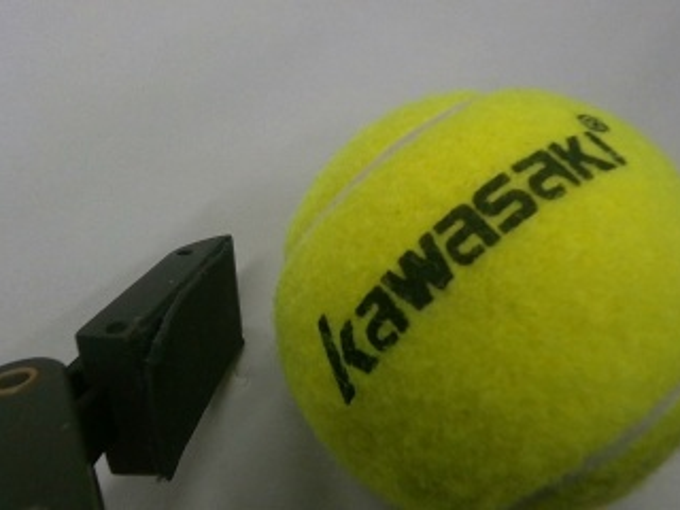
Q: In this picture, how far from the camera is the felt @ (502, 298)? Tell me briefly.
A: Looking through the camera, the felt @ (502, 298) is about 4 cm away.
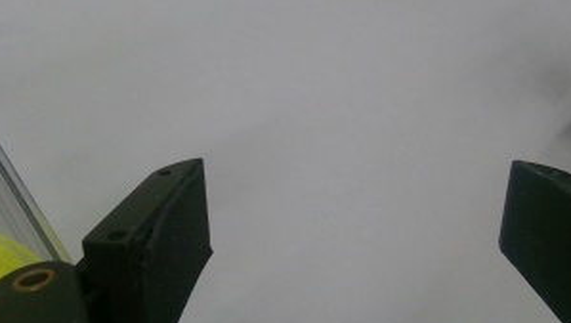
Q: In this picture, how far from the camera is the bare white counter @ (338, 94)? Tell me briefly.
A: Looking through the camera, the bare white counter @ (338, 94) is about 27 cm away.
